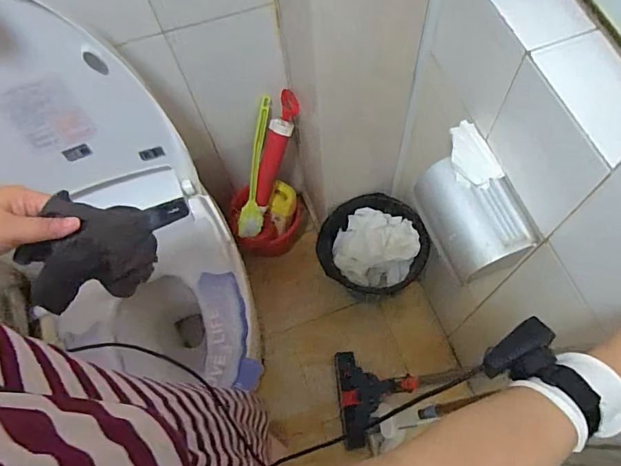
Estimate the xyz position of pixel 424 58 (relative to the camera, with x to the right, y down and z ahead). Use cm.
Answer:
(23.1, -34.7, 90.9)

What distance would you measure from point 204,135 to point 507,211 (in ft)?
2.753

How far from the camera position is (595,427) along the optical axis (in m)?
0.360

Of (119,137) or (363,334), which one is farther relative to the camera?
(363,334)

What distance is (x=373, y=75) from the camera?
37.96 inches

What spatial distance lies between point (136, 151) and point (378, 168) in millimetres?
584

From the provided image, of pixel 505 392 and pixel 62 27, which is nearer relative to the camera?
pixel 505 392

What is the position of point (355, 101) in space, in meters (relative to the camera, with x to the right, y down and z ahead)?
(0.106, -0.300, 1.053)

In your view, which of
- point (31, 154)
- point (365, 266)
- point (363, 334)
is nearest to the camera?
point (31, 154)

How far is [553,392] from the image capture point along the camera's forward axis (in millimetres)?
363

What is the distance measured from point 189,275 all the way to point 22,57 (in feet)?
1.685

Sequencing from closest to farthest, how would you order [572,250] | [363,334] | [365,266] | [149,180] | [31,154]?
[572,250], [31,154], [149,180], [365,266], [363,334]

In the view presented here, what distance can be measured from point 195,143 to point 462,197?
80.5 centimetres

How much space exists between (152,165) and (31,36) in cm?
32.4

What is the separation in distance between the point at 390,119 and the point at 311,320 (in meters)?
0.695

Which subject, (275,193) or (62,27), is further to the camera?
(275,193)

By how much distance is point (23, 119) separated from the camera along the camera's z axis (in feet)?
2.813

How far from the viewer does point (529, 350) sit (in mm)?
400

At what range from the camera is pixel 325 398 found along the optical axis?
4.238 feet

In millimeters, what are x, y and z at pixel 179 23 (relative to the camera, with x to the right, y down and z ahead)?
(-259, -419, 965)

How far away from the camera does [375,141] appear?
1.138 metres

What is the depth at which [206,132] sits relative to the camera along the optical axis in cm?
124.9

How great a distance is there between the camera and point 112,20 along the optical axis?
0.941 meters
